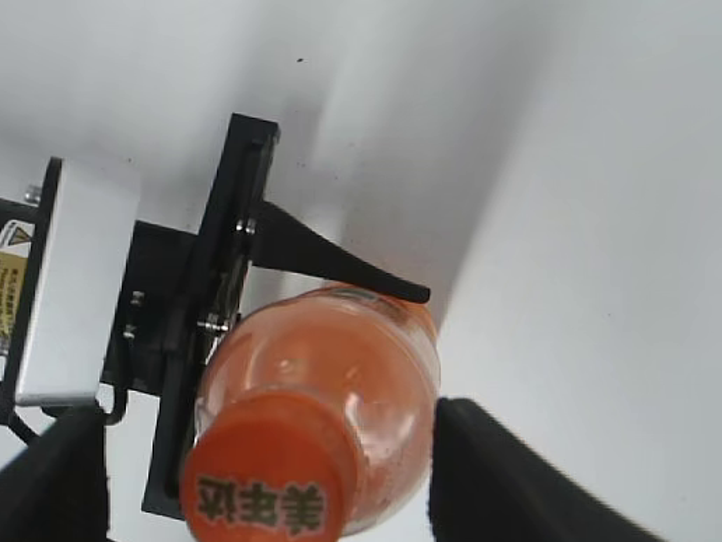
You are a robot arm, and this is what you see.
<question>A vertical line sweeps across the photo from left to right. Which does it reach last, the label at pixel (4, 273) or the bottle at pixel (316, 399)?
[A] the bottle
[B] the label</question>
<answer>[A] the bottle</answer>
<question>If someone wrongly assumed the label at pixel (4, 273) and the cap at pixel (269, 479) were equally far from the camera, would they overestimate or underestimate how big the cap at pixel (269, 479) is compared with the label at pixel (4, 273)?
[A] underestimate
[B] overestimate</question>
<answer>[B] overestimate</answer>
<question>To touch the bottle at pixel (316, 399), would the camera have to travel farther than the label at pixel (4, 273) is from it?
[A] no
[B] yes</question>
<answer>[A] no</answer>
<question>Which side of the cap at pixel (269, 479) is the midpoint between the cap at pixel (269, 479) and the label at pixel (4, 273), left or right?
[A] right
[B] left</question>
<answer>[B] left</answer>
<question>Going from the top of the image toward the bottom, which do you get to later: the cap at pixel (269, 479) or the label at pixel (4, 273)?
[A] the cap
[B] the label</question>
<answer>[A] the cap</answer>
<question>After turning the picture upside down, would the label at pixel (4, 273) end up nearer the top edge than the bottle at pixel (316, 399)?
[A] yes
[B] no</question>
<answer>[B] no</answer>
